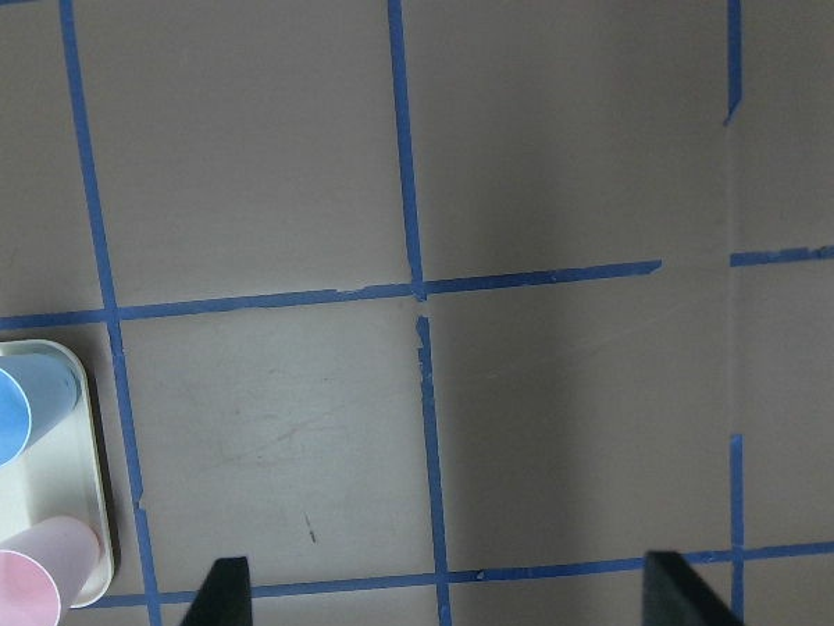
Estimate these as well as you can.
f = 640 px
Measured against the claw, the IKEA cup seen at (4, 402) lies left.
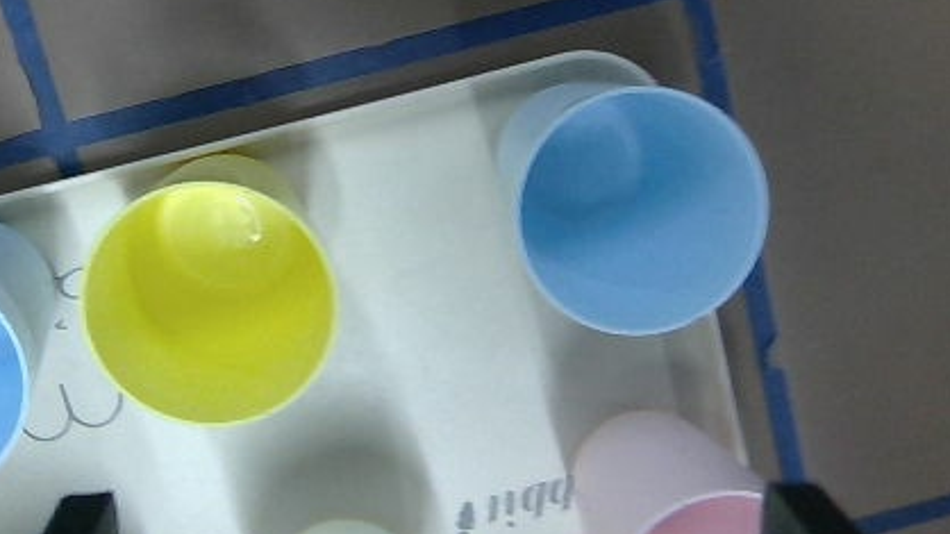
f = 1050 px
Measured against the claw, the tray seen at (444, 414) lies right.
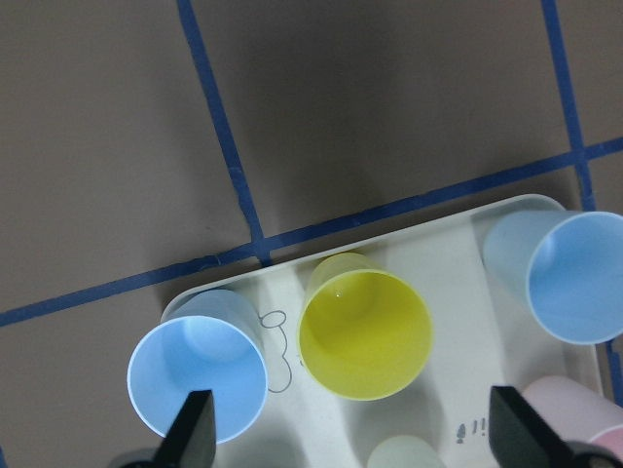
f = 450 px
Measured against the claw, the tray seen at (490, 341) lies right.
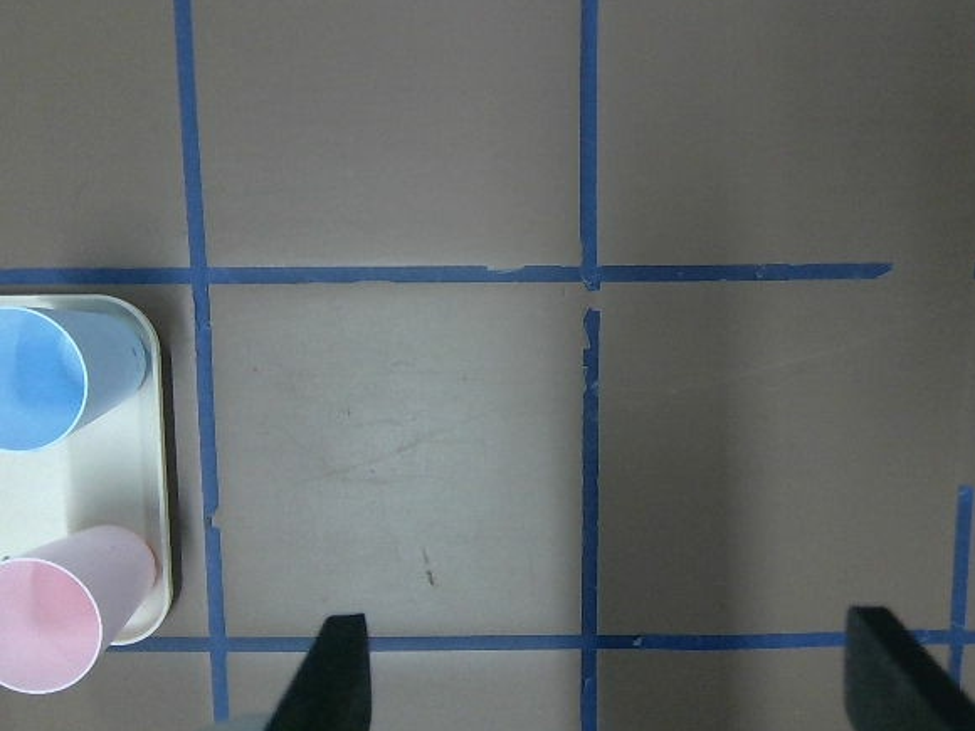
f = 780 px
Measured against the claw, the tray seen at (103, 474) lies left.
